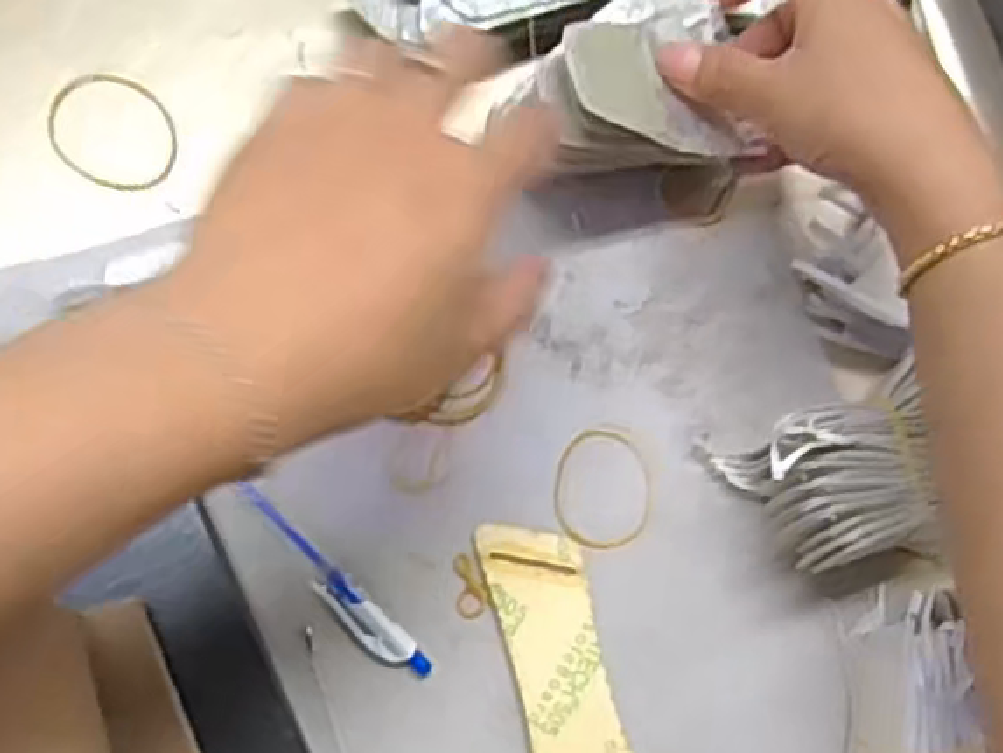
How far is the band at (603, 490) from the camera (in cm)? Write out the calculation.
Opposite edges: (603, 426), (603, 553)
Physical size ~ 5.2 cm
Apparent size = 553 - 426 = 127 px
Focal length ~ 1120 px
Distance = focal length * physical size / apparent size = 1120 * 5.2 / 127 = 45.9 cm
